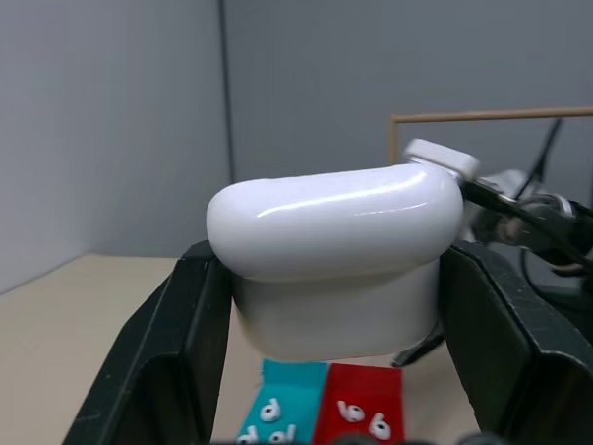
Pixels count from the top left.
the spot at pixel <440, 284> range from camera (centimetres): 9.3
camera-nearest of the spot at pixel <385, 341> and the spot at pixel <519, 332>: spot at pixel <519, 332>
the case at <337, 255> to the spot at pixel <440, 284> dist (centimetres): 3.3
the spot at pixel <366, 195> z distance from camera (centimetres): 7.6
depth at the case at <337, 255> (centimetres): 7.6
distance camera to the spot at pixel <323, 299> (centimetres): 8.9
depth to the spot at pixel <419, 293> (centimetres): 8.8
